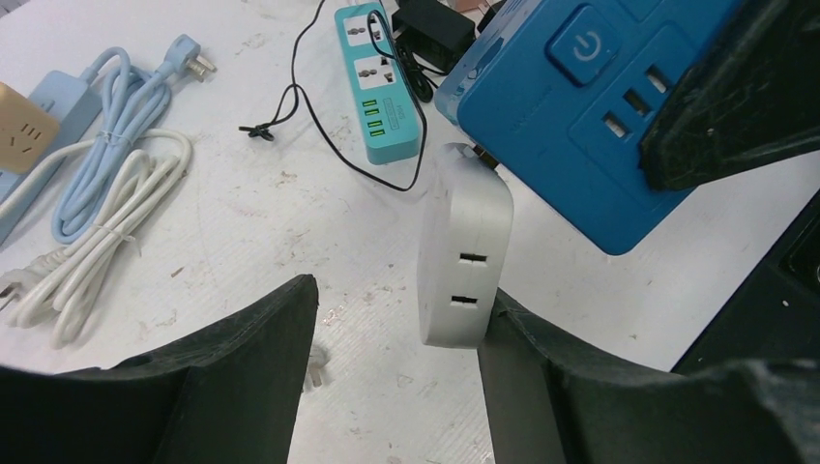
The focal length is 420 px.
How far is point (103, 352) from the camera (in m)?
0.340
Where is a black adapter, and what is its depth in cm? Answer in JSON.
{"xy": [436, 33], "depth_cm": 39.2}
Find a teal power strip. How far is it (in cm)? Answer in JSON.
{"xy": [385, 110], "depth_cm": 37.3}
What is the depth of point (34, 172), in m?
0.353
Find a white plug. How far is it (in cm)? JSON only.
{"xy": [468, 213], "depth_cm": 10.3}
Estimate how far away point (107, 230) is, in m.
0.338
